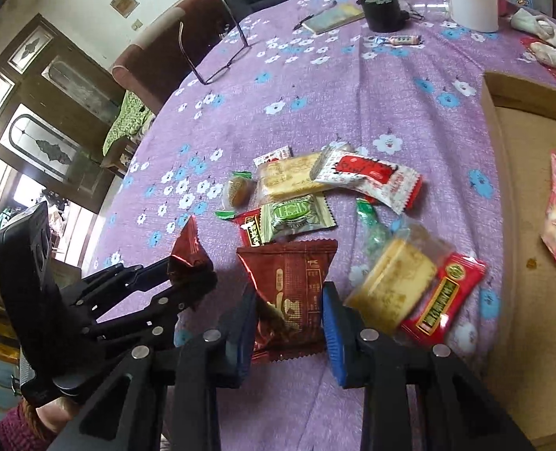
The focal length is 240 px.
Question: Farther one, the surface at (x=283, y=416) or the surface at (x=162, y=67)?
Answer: the surface at (x=162, y=67)

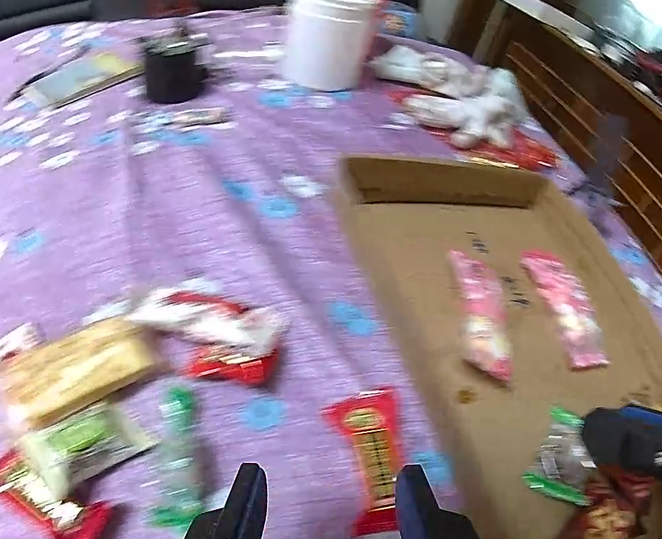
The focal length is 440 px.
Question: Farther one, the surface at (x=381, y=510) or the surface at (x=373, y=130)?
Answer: the surface at (x=373, y=130)

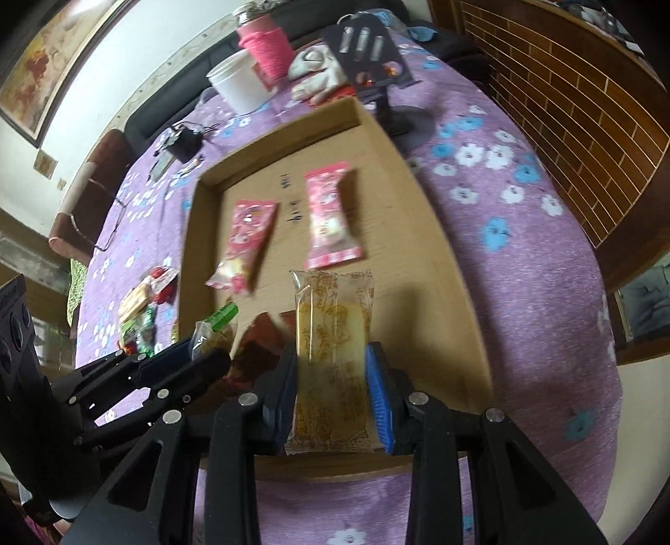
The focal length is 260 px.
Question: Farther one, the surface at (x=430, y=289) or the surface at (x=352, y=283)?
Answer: the surface at (x=430, y=289)

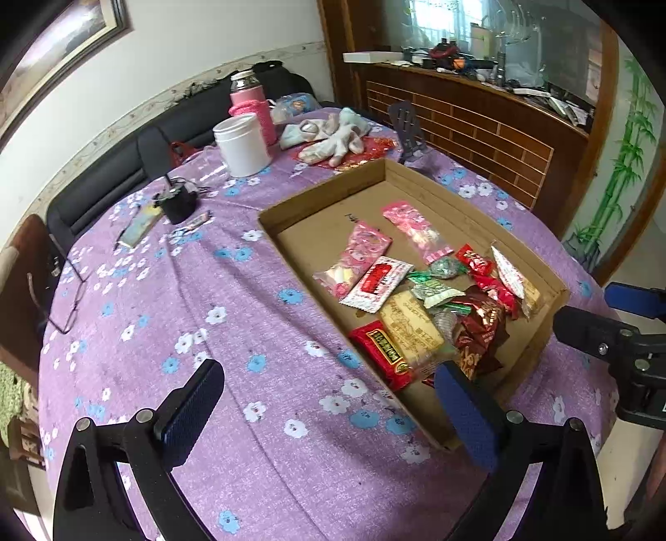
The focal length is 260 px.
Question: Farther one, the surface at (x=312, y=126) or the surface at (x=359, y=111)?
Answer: the surface at (x=359, y=111)

